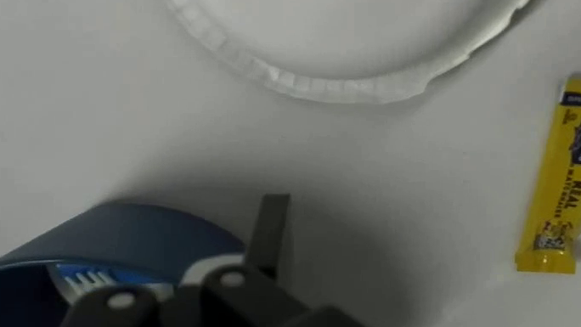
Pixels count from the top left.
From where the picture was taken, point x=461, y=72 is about 247 millimetres away.
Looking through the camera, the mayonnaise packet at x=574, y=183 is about 265 millimetres away.
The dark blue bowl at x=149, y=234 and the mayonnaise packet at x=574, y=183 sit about 188 millimetres from each other.
